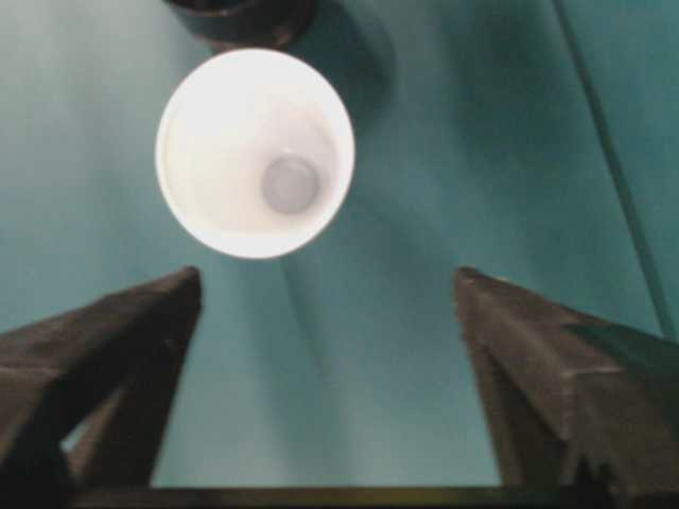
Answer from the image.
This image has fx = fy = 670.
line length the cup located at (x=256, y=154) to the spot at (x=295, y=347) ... 9.6 cm
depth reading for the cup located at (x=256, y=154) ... 32.1 cm
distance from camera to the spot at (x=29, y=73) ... 35.5 cm
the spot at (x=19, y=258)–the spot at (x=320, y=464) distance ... 19.2 cm
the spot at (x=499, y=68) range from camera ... 32.8 cm
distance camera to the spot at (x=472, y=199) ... 32.5 cm
